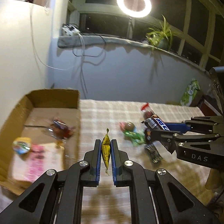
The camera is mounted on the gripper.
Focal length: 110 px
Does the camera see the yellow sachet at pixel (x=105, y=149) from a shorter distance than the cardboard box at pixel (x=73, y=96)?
yes
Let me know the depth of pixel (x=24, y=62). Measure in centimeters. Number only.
28.0
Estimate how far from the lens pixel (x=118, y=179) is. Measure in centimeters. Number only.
6.6
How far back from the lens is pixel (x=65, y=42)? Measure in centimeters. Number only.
51.8
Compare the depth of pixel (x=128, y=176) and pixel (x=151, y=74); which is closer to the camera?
pixel (x=128, y=176)
